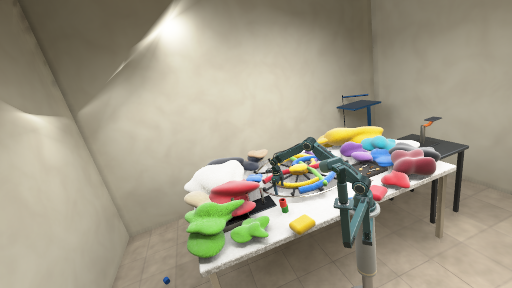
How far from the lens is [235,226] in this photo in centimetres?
160.1

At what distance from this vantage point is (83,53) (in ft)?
7.88

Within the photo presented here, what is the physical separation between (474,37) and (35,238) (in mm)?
4250

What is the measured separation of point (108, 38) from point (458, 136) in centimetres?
421.8

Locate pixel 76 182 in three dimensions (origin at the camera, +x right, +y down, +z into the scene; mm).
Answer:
(-1800, 386, 2221)

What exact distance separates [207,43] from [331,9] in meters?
1.83

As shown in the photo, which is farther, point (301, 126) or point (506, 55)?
point (301, 126)

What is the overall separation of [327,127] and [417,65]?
1400 millimetres

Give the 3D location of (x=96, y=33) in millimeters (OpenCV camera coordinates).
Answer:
(-1724, -1195, 2394)

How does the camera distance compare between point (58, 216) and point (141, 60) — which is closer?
point (58, 216)

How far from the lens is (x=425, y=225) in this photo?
7.253 feet

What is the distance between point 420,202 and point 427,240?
607 mm

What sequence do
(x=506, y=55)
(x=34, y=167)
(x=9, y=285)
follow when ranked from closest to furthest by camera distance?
(x=9, y=285), (x=34, y=167), (x=506, y=55)

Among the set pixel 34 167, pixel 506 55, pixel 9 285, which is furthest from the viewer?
pixel 506 55

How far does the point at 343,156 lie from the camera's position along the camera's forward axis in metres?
2.36

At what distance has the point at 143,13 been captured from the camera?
2477 mm

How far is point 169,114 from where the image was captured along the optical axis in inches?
110.76

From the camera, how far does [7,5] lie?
1987 mm

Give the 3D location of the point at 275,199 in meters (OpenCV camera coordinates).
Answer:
(0.164, 0.466, 1.859)

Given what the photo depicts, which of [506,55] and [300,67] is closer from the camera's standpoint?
[506,55]

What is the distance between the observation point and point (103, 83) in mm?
2522

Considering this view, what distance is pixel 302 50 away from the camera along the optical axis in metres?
3.14

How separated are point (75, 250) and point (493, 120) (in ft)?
13.91
